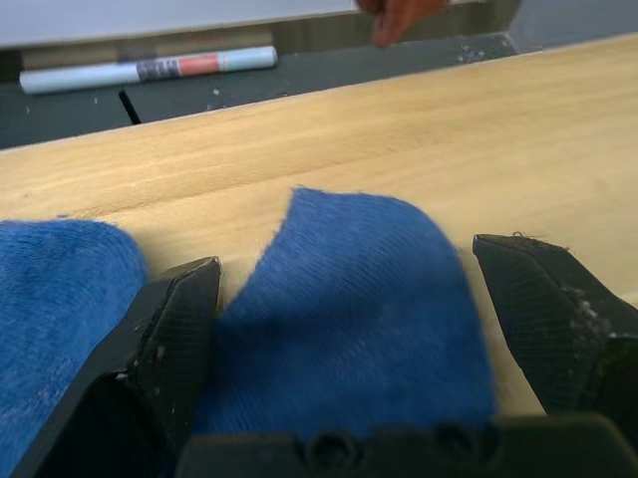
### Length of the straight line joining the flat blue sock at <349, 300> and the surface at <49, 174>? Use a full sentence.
The vector from the flat blue sock at <349, 300> to the surface at <49, 174> has a length of 125 millimeters.

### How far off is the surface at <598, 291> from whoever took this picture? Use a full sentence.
The surface at <598, 291> lies at roughly 66 millimeters from the camera.

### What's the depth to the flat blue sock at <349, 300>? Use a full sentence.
The camera's distance to the flat blue sock at <349, 300> comes out to 106 millimeters.

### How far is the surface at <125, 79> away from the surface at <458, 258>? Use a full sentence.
Taking depth into account, the surface at <125, 79> and the surface at <458, 258> are 979 millimeters apart.

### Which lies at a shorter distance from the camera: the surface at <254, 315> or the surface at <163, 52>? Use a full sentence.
Of the surface at <254, 315> and the surface at <163, 52>, the lower depth value goes to the surface at <254, 315>.

